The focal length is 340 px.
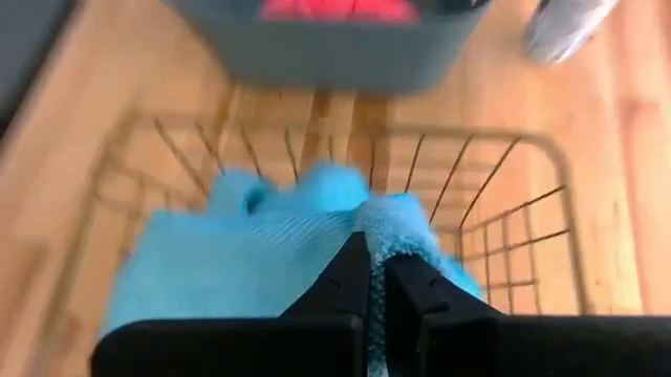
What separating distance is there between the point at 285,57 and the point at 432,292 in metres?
0.280

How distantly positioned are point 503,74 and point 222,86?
311 mm

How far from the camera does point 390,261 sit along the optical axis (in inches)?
3.28

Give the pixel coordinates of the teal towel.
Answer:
(263,263)

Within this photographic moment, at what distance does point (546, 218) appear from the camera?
314 millimetres

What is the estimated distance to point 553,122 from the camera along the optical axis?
1.136 feet

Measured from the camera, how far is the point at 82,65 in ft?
1.323

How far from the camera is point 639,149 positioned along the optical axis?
332 mm

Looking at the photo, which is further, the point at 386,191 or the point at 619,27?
the point at 619,27

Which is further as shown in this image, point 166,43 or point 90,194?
point 166,43

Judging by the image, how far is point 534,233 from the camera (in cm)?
30.9

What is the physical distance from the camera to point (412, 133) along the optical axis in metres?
0.349

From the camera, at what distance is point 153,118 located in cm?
37.1

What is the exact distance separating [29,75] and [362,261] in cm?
50.6

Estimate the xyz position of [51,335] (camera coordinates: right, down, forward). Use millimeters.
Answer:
(-255, 130, 296)

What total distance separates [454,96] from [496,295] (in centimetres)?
20.3

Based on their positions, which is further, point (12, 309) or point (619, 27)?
point (619, 27)

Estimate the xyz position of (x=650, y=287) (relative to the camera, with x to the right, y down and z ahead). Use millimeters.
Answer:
(265, 86, 289)
